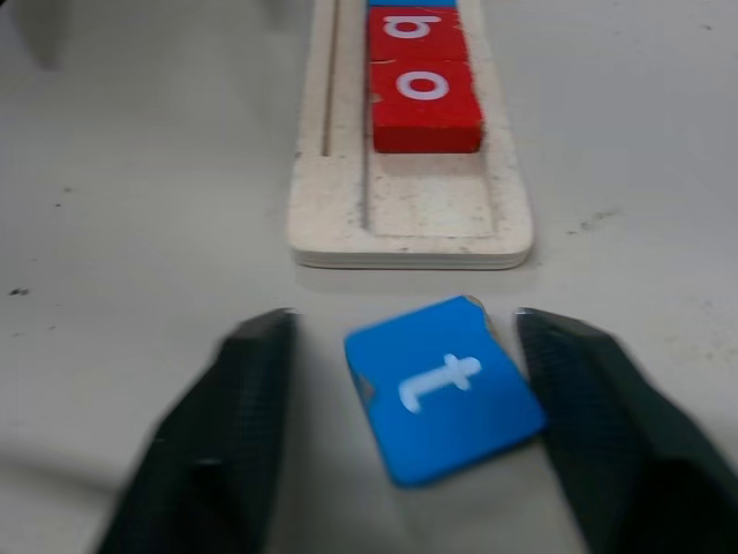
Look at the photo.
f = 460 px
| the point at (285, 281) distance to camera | 0.10 metres |
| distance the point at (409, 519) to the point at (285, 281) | 0.05 metres |
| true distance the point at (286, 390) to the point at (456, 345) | 0.03 metres |
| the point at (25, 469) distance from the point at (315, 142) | 0.09 metres |
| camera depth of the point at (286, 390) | 0.09 metres |
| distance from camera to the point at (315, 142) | 0.12 metres |
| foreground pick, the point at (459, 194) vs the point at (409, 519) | the point at (409, 519) |
